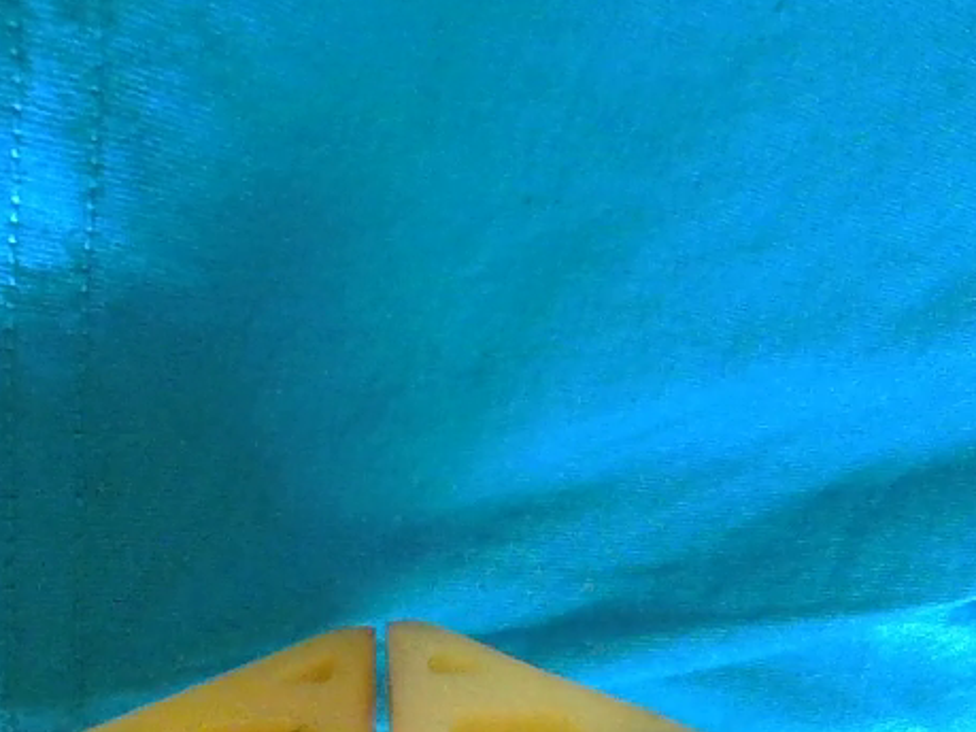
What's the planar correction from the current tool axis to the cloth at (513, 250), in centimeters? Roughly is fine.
2 cm right and 4 cm up
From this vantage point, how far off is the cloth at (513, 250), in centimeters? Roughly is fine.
10 cm
